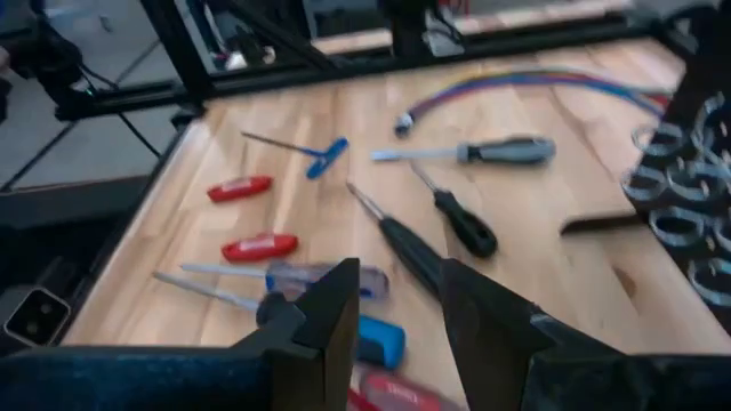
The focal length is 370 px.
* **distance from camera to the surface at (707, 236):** 24.5 cm.
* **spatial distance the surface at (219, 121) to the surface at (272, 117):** 8.9 cm.
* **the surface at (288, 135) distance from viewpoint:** 51.6 cm.
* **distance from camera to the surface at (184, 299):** 34.7 cm.
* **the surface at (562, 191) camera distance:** 36.7 cm.
